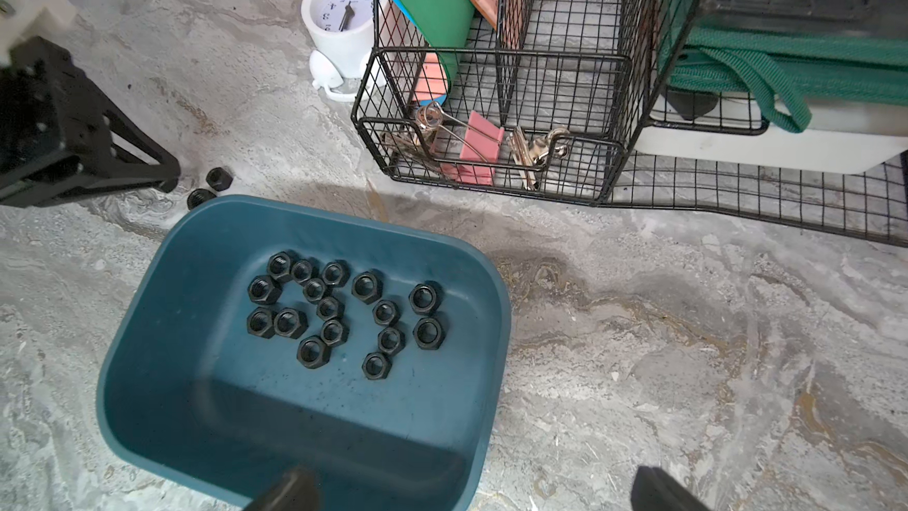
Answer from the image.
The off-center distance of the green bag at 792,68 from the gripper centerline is 16.3 cm to the right.
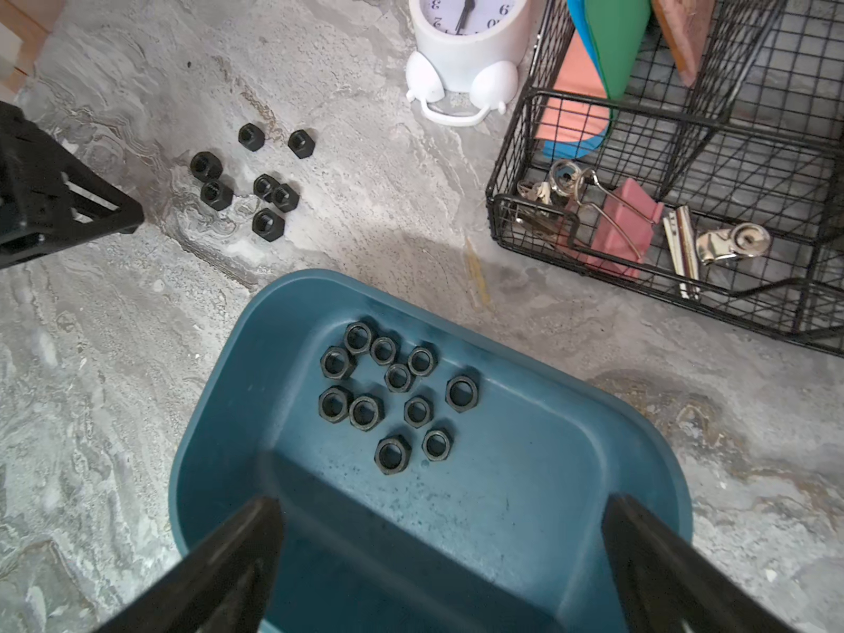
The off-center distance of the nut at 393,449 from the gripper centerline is 3.7 cm to the left.
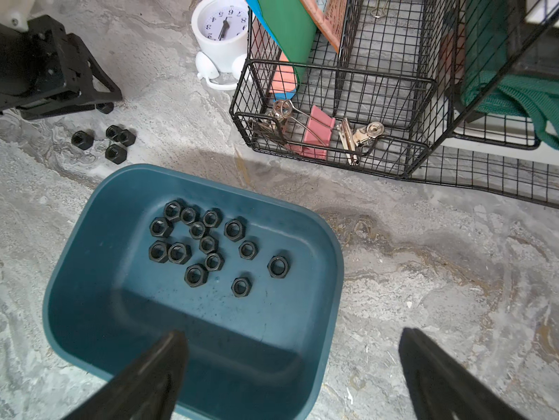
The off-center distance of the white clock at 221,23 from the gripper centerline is 10.2 cm to the left.
